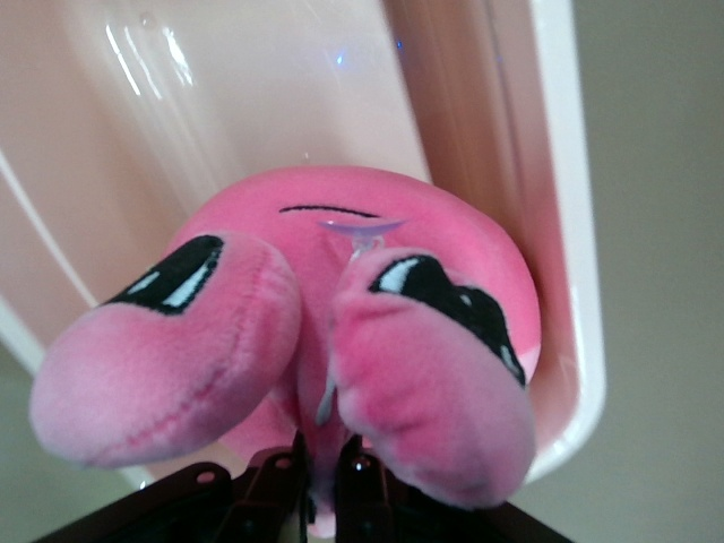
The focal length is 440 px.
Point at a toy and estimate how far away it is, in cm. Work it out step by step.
Pixel: (267, 330)
Edges: (129, 287), (528, 402)
Apparent size = √((528 - 129)² + (402 - 287)²) = 415 px
Physical size ≈ 9.3 cm
Distance from the camera = focal length × physical size / apparent size = 440 × 9.3 / 415 = 9.9 cm
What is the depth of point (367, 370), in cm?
9.3
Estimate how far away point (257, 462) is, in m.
0.121
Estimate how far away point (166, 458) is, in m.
0.089
